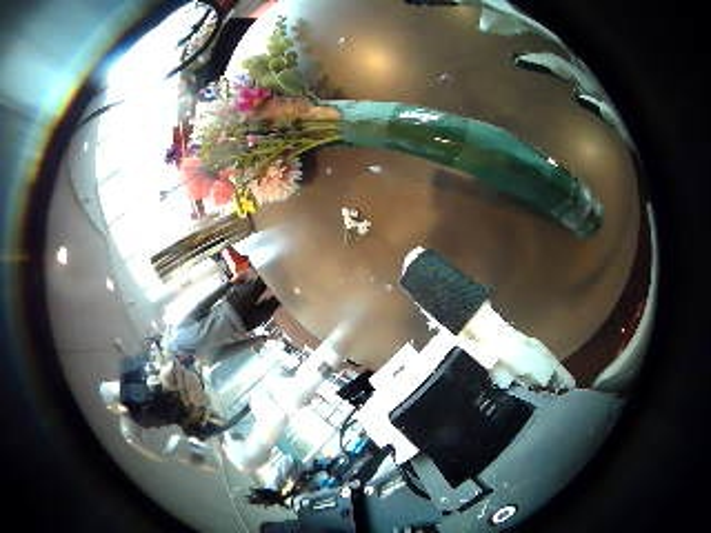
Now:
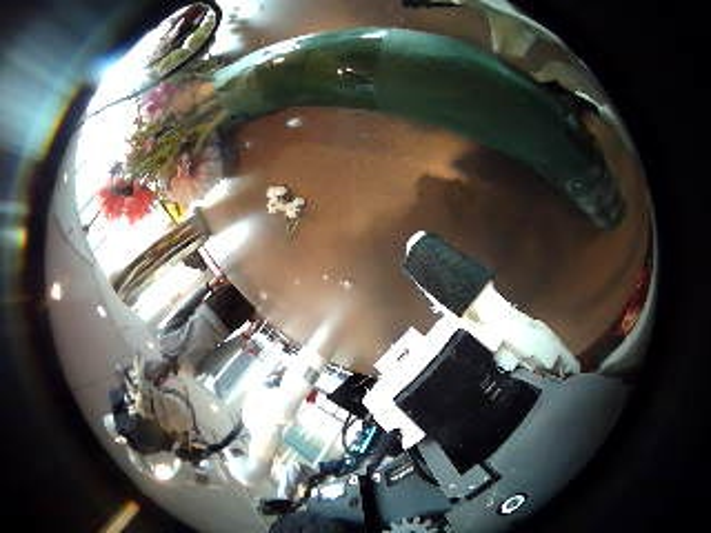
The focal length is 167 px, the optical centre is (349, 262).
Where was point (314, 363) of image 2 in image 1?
[329, 358]
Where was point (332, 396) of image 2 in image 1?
[339, 392]
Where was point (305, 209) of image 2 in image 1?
[371, 227]
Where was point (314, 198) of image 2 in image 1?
[381, 221]
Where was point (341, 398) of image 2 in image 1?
[348, 394]
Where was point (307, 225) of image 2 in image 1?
[370, 238]
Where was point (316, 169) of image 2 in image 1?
[389, 202]
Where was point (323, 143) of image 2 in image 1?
[398, 186]
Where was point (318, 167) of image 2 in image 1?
[391, 201]
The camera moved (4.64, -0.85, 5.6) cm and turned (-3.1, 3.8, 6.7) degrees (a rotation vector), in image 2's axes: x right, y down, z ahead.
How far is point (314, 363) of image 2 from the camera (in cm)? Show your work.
Match in image 1: (329, 358)
Lens distortion: too large to triangulate
Estimated depth ≈ 45.9 cm
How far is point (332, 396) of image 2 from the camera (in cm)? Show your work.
Match in image 1: (339, 392)
Lens distortion: too large to triangulate
Estimated depth ≈ 45.0 cm
